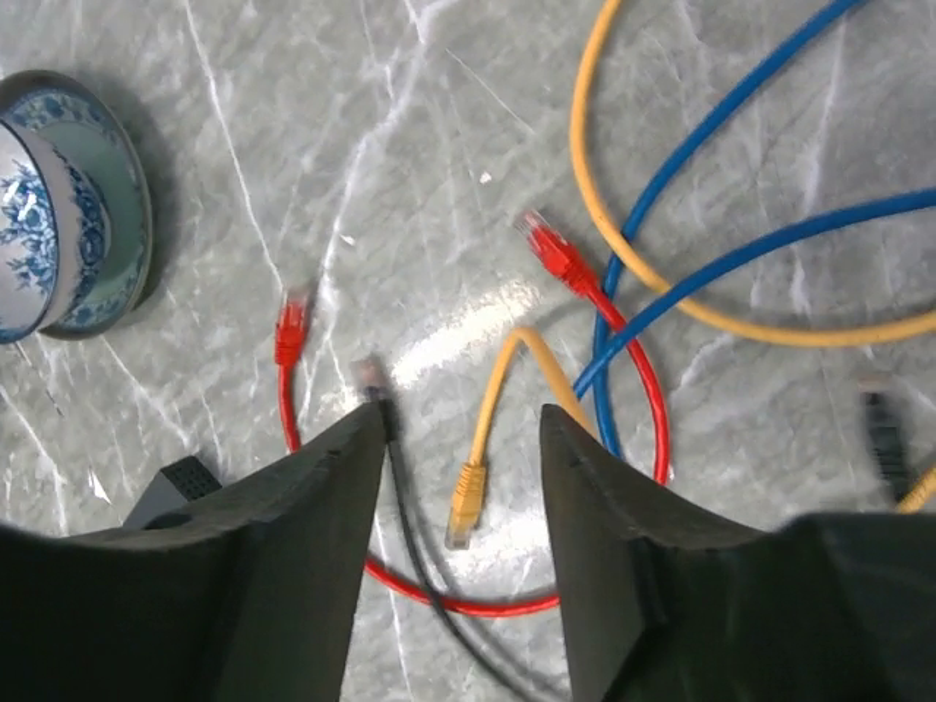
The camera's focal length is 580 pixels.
Right now, the yellow plug at <470, 490> is 5 in from the gripper tips.
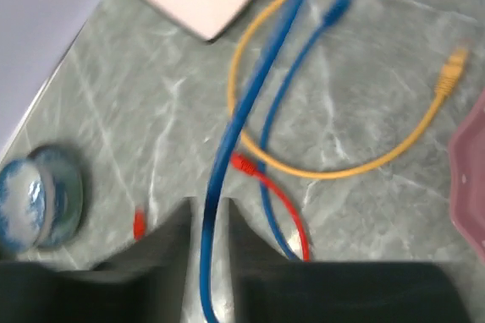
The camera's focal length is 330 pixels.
Right now, the yellow plug at <454, 68> is 9 in from the gripper tips.
